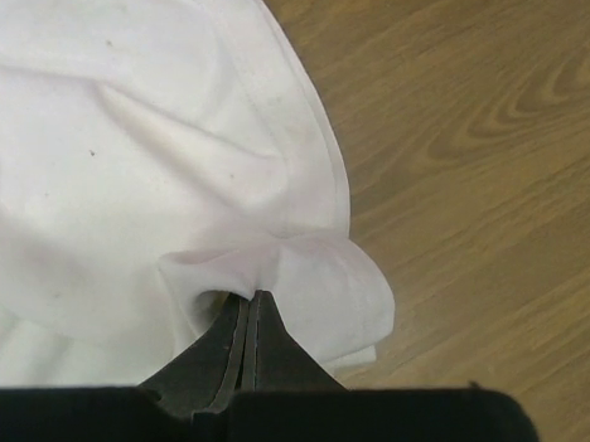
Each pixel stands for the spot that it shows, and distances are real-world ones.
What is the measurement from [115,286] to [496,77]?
200 mm

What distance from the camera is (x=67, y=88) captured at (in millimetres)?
195

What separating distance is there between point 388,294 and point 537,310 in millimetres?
81

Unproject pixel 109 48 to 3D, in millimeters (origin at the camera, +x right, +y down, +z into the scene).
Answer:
(-76, -70, 200)

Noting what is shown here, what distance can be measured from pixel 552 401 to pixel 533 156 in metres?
0.12

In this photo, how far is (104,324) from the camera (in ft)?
0.67

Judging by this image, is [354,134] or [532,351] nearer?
[354,134]

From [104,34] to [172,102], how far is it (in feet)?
0.12

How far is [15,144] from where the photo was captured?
0.632 ft

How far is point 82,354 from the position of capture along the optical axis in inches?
8.09

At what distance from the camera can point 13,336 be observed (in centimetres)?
19.9

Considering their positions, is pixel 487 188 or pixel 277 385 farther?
pixel 487 188

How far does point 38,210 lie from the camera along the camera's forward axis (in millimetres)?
197

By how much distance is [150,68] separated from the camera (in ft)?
0.67

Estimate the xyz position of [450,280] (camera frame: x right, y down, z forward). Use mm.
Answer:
(73, 28, 237)

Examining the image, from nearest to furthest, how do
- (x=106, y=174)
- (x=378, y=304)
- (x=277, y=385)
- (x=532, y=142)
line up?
(x=277, y=385), (x=106, y=174), (x=378, y=304), (x=532, y=142)

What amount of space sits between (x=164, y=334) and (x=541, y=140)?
0.659 feet

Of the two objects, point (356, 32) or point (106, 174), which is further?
point (356, 32)

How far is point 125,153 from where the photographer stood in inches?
7.90

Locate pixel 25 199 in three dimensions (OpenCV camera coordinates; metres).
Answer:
(-0.109, -0.009, 0.195)

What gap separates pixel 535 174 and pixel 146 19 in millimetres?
192

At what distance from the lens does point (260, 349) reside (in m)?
0.10

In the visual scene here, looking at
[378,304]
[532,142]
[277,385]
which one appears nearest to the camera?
[277,385]
